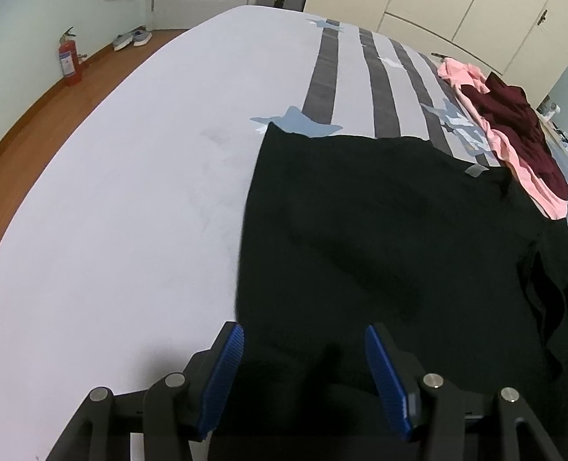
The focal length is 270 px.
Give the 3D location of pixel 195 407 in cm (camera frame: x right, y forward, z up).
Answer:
(-2.6, 6.3, -4.9)

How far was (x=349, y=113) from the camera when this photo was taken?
1.253 feet

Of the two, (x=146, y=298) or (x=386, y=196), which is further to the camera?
(x=386, y=196)

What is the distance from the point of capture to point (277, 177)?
27.5cm

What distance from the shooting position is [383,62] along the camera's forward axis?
57.3cm

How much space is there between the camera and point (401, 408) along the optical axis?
62mm

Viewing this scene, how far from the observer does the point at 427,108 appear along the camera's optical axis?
0.475 m

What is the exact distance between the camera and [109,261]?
20.3 centimetres

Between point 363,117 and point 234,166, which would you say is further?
point 363,117

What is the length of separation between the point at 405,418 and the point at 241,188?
0.239 metres

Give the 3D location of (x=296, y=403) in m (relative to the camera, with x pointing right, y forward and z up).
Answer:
(0.007, 0.164, -0.119)

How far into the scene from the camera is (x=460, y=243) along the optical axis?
0.277 meters

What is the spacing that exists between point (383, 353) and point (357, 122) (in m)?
0.357

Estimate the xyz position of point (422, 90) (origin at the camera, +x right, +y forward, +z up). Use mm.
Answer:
(310, 526, 335)

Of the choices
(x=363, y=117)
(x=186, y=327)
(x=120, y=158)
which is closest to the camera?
(x=186, y=327)

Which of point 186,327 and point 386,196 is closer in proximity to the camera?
point 186,327

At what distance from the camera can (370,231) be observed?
10.12 inches

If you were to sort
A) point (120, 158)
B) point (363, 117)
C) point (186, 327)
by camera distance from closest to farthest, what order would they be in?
point (186, 327), point (120, 158), point (363, 117)

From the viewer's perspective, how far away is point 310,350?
188mm

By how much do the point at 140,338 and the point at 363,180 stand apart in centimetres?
26.5

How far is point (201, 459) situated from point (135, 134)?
33.4cm

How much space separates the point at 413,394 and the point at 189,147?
29.8 centimetres

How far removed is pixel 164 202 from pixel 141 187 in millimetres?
34
